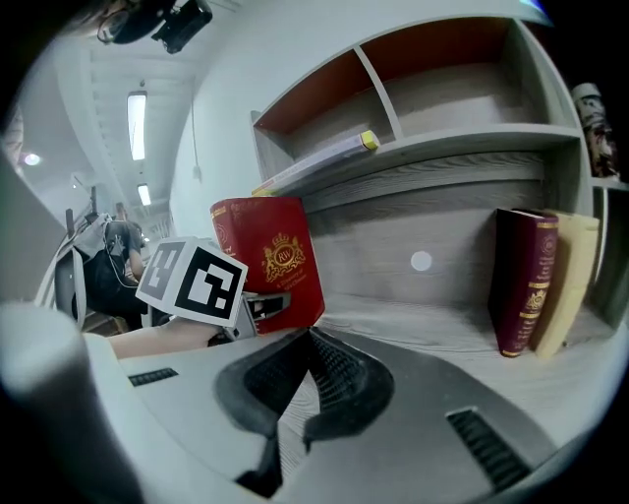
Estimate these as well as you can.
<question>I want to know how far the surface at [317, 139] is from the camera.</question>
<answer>0.353m</answer>
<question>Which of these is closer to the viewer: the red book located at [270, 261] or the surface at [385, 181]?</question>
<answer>The red book located at [270, 261]</answer>
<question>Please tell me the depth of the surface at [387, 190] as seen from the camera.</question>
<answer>0.289m</answer>
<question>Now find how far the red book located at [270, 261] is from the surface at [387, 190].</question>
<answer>0.278m</answer>
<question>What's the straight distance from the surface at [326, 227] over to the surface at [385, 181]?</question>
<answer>0.205m</answer>
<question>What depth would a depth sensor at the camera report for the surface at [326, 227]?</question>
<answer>0.432m</answer>
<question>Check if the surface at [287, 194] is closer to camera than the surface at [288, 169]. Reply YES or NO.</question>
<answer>NO</answer>
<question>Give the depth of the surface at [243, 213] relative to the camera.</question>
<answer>0.188m</answer>
